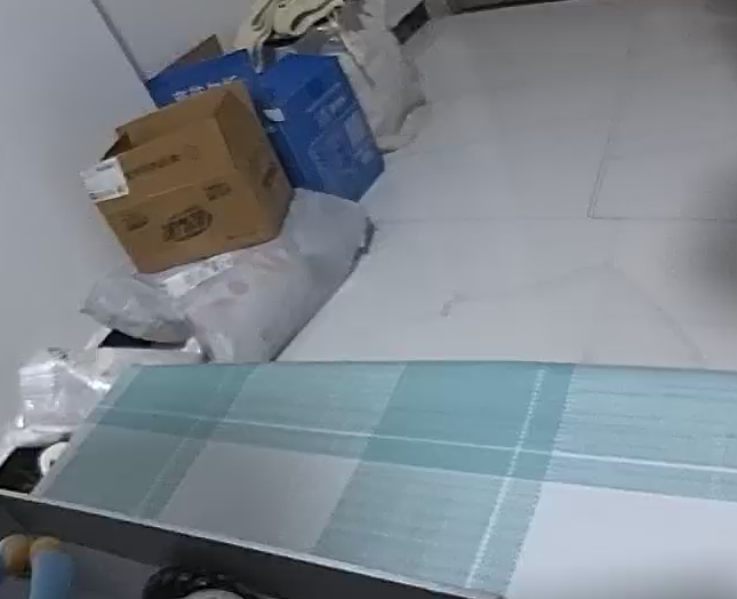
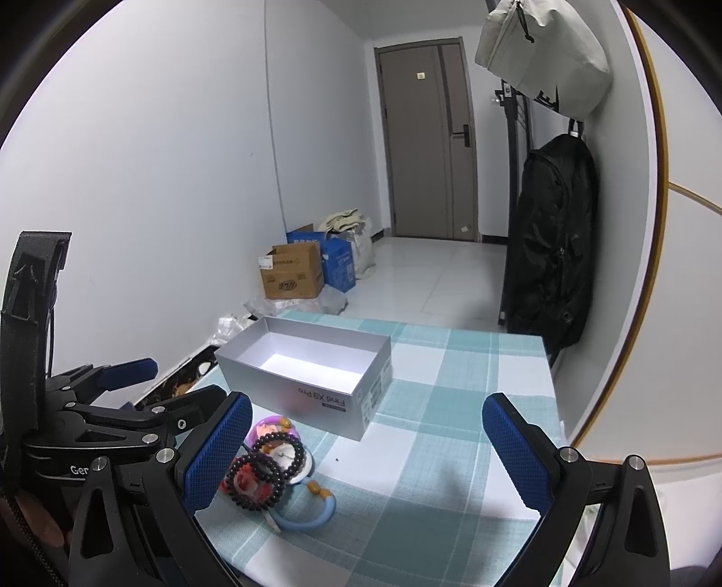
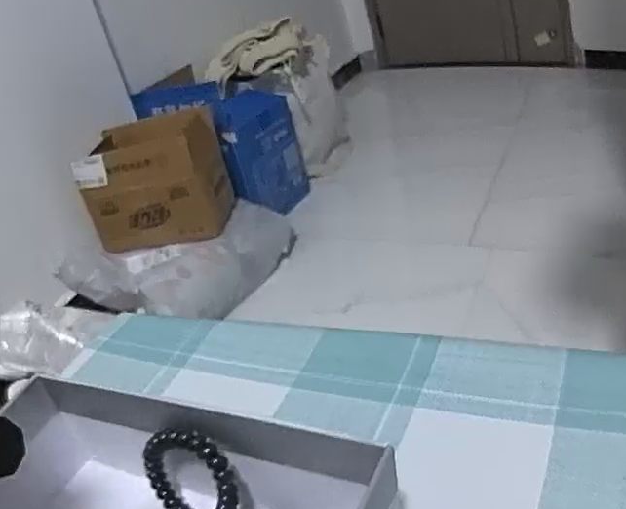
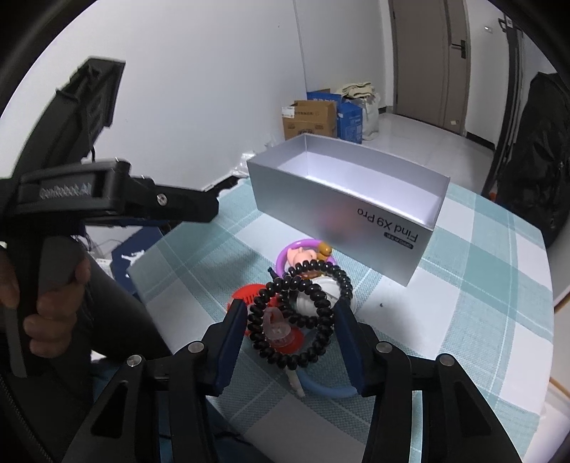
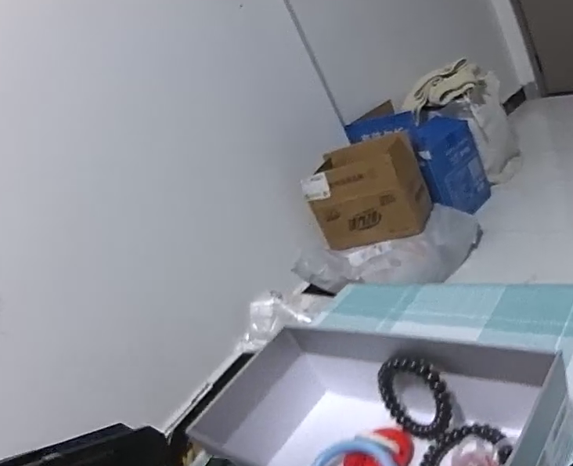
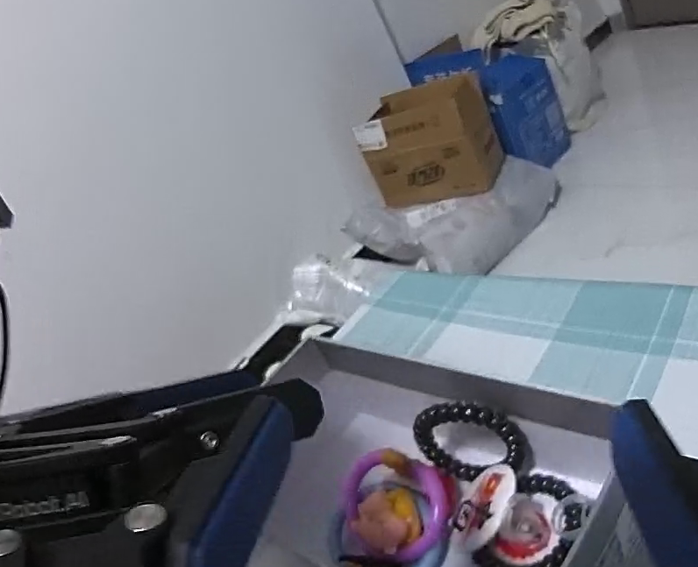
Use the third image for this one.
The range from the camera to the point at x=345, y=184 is 157 cm.
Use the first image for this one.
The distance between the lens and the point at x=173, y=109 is 113 cm.
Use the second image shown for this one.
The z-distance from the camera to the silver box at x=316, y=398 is 24 cm.
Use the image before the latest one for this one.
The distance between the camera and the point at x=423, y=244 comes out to 113 cm.
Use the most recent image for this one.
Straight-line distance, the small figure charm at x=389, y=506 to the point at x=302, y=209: 101 cm.
